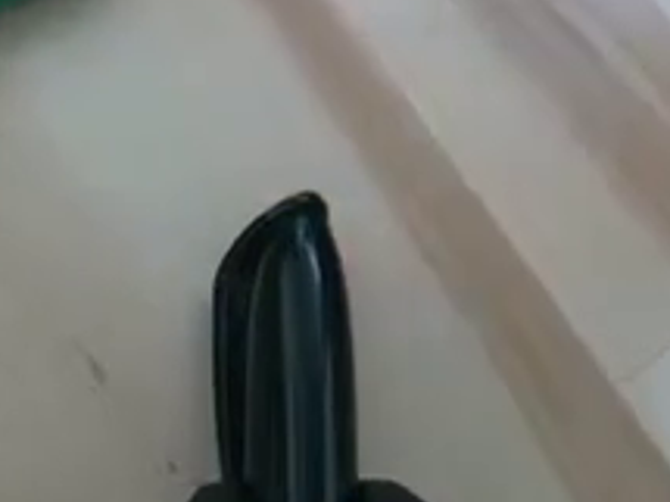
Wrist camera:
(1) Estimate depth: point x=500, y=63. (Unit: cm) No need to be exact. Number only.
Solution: 14
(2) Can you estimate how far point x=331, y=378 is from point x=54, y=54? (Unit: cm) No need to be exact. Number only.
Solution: 6
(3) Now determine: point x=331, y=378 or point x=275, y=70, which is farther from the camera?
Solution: point x=275, y=70
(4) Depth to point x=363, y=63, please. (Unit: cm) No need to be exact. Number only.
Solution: 14
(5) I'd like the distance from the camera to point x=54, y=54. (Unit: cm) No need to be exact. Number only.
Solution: 13
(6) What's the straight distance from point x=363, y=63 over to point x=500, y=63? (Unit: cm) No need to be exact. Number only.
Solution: 2
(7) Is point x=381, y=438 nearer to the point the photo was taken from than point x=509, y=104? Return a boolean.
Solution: True
